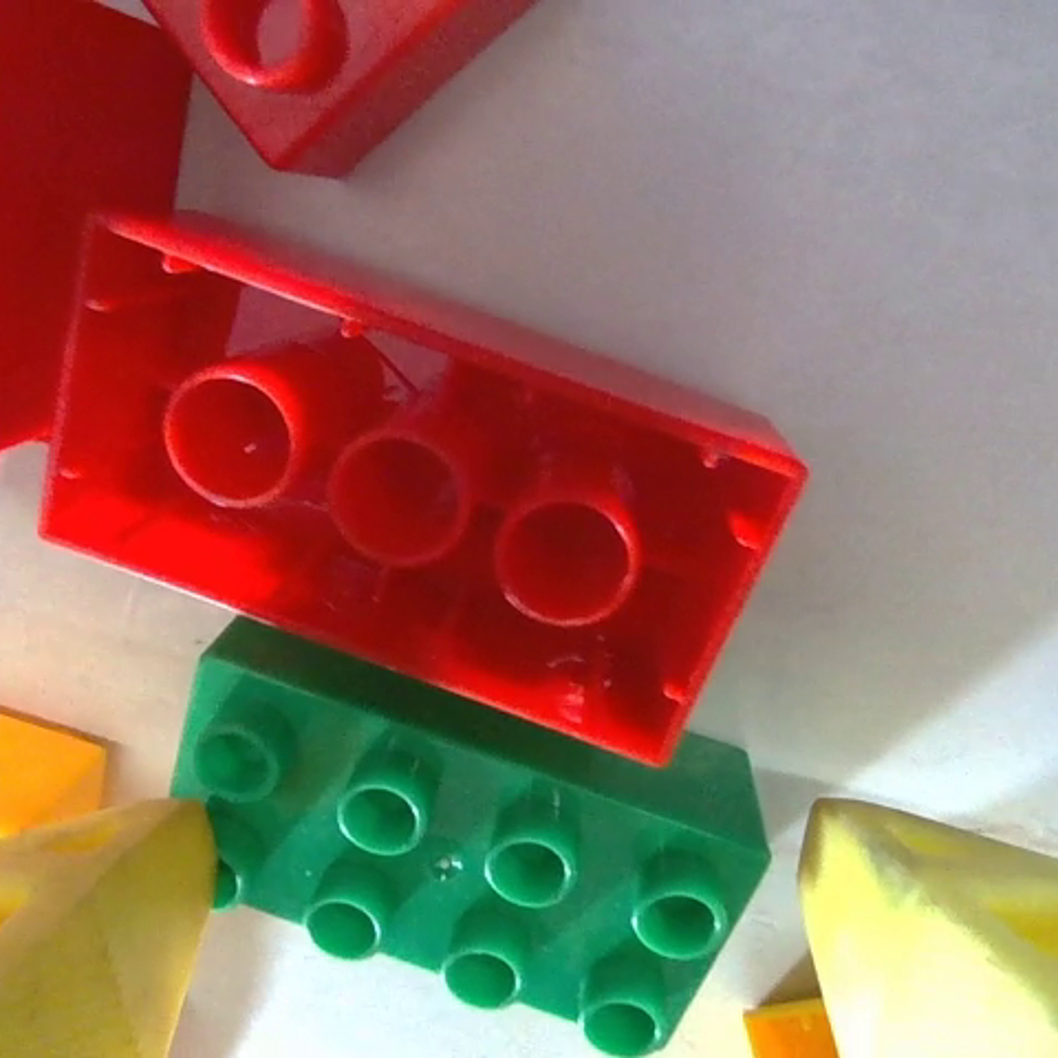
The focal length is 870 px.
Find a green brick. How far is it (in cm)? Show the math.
Position in the image: (435, 832)
Edges: (176, 773), (740, 916)
Size in the image = sqrt((740 - 176)^2 + (916 - 773)^2) = 582 px
Actual size: about 6.3 cm
Distance = focal length * actual size / size in the image = 870 * 6.3 / 582 = 9.4 cm
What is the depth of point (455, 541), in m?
0.078
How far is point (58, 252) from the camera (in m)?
0.073
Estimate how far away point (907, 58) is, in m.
0.079
